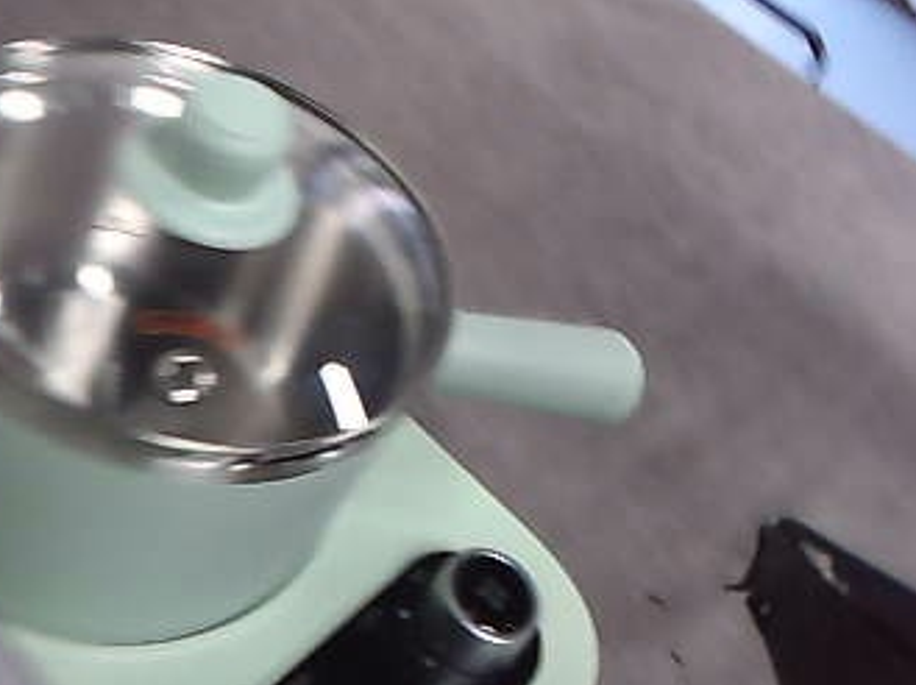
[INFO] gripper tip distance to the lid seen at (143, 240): 0.207 m.
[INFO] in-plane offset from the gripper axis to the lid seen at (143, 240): Left by 0.050 m, then down by 0.036 m.
